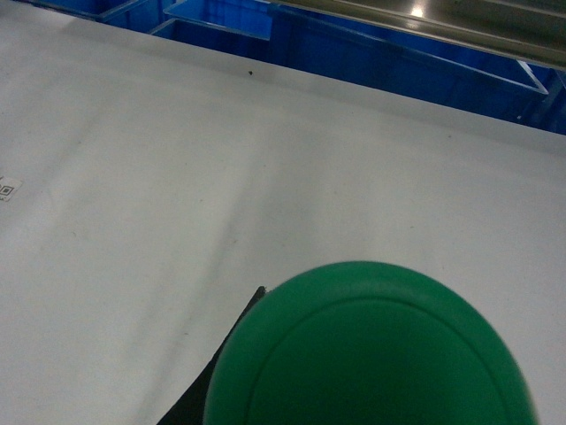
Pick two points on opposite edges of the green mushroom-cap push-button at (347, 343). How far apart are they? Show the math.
Real size ≈ 5.6 cm
Edge pixels: (225, 343), (504, 343)
Size in the image = 504 - 225 = 279 px
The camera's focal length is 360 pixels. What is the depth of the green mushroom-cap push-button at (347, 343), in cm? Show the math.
Depth = focal length × real size / size in the image = 360 × 5.6 / 279 = 7.2 cm
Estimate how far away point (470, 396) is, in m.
0.06
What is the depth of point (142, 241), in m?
0.24
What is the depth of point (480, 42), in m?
0.29
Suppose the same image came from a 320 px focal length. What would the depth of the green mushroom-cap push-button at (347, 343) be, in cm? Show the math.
Depth = focal length × real size / size in the image = 320 × 5.6 / 279 = 6.4 cm
